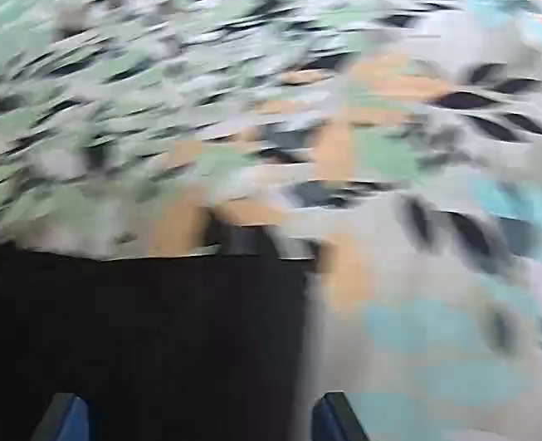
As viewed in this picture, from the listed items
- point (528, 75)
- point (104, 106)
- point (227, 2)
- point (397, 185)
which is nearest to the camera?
point (397, 185)

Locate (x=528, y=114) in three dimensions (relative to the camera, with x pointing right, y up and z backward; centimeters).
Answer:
(16.0, 6.8, -28.4)

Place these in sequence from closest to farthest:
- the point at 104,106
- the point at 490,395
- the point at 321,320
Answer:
the point at 490,395
the point at 321,320
the point at 104,106

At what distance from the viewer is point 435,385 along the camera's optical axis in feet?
0.63

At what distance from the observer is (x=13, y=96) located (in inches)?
16.45

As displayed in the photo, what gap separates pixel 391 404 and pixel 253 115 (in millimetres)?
200

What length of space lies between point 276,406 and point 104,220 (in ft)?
0.52

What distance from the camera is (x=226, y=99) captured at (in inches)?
13.43

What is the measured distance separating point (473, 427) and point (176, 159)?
22.2 cm

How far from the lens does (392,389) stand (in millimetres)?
195

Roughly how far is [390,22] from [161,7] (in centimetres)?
22.0

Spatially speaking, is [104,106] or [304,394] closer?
[304,394]

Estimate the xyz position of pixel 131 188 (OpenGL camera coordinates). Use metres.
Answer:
(-0.083, 0.020, -0.300)

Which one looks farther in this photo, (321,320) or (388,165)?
(388,165)

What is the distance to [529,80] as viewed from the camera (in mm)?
304

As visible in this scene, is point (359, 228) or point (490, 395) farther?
point (359, 228)

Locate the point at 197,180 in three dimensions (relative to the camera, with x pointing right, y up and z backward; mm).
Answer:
(-41, 23, -292)

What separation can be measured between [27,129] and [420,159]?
11.61 inches

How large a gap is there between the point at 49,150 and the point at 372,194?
23.1cm

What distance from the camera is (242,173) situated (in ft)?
0.95

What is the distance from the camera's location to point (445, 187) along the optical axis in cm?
25.9

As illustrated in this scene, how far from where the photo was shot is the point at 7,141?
0.37 metres

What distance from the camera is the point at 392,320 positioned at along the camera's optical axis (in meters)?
0.21
